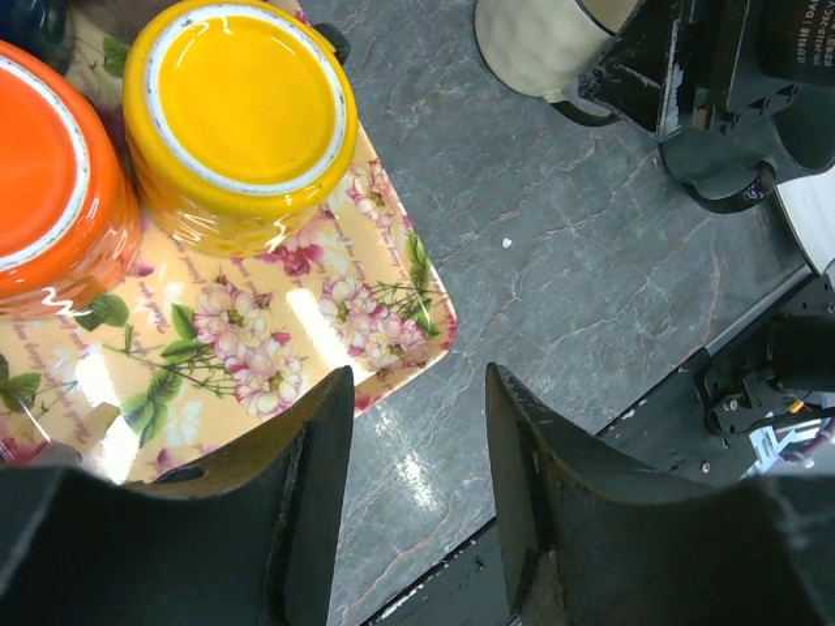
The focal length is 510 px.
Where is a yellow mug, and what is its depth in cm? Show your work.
Location: (242, 124)
Edge pixels: (127, 128), (356, 128)
Span in pixels = 356 - 127 = 229 px
True span ≈ 7.9 cm
Distance from the camera = focal length × true span / span in pixels = 510 × 7.9 / 229 = 17.6 cm
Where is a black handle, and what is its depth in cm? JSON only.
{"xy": [763, 185], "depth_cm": 32.5}
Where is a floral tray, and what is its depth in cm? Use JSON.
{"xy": [201, 346], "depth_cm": 24.9}
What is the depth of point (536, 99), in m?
0.348
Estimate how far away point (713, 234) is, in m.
0.420
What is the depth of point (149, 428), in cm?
23.9
